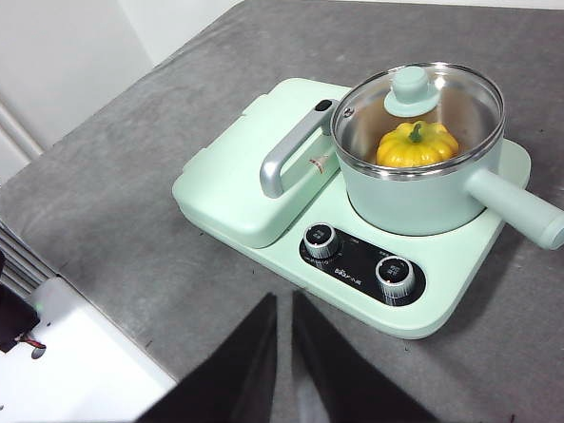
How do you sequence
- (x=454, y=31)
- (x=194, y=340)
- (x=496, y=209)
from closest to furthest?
(x=496, y=209)
(x=194, y=340)
(x=454, y=31)

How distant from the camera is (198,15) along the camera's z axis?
1268mm

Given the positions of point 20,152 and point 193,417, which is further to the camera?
point 20,152

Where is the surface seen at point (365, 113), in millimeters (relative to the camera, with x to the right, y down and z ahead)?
(87, -102, 446)

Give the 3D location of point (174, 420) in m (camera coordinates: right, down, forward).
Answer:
(-0.017, 0.032, 0.067)

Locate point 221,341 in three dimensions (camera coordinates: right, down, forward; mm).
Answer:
(-66, 142, 470)

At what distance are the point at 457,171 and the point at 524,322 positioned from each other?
0.520 feet

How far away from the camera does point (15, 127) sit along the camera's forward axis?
137.2 centimetres

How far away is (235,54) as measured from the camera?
900 millimetres

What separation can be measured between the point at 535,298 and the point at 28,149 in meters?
1.52

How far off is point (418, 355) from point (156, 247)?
366mm

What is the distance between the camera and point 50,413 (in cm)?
47.1

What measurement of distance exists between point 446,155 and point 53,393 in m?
0.49

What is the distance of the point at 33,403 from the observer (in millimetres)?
486

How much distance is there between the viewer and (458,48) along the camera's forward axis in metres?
0.69

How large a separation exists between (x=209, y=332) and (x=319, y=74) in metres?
0.49

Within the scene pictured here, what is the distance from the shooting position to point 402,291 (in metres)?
0.38

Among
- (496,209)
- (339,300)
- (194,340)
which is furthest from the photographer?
(194,340)

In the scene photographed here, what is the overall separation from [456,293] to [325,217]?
0.508 ft

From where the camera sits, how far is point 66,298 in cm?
57.6

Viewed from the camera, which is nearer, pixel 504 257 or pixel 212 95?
pixel 504 257

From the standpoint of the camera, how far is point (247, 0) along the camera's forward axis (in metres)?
1.07

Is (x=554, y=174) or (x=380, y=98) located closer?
(x=380, y=98)
